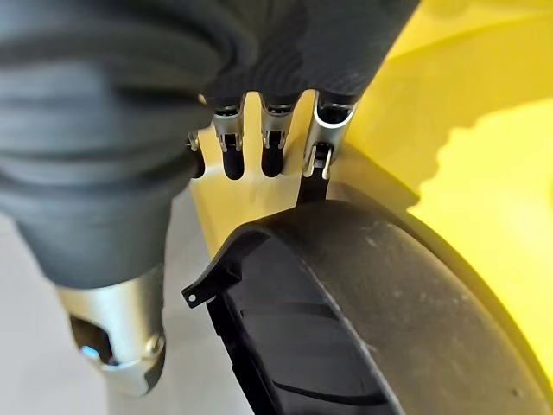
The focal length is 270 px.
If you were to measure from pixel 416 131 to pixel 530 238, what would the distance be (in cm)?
6.2

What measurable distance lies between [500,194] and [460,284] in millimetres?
43

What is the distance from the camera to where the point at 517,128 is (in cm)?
10.2

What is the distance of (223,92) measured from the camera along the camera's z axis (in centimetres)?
8.3

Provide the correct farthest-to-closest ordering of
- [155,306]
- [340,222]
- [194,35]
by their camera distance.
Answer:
[340,222], [155,306], [194,35]

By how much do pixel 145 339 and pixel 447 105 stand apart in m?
0.14

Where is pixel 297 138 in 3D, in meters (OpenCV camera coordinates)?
(0.022, -0.052, 0.172)

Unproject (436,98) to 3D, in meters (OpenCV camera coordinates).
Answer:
(0.075, -0.053, 0.119)

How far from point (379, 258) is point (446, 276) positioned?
0.088ft

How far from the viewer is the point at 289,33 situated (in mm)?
60

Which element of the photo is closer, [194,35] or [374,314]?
[194,35]

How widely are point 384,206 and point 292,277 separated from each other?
0.277ft

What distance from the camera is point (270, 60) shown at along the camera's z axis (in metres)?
0.07

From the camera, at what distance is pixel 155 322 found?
0.262ft

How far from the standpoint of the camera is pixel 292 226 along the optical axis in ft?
0.34

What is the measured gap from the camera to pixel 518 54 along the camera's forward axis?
97mm

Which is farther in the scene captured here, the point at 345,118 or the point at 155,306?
the point at 345,118

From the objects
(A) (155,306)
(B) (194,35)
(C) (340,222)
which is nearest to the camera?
(B) (194,35)

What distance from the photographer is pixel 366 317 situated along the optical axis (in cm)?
8.1

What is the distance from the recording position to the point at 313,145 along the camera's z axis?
125mm

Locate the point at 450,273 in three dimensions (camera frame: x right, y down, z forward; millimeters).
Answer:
(69, 20, 101)

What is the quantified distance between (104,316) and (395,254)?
9.3cm

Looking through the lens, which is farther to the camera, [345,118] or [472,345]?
[345,118]
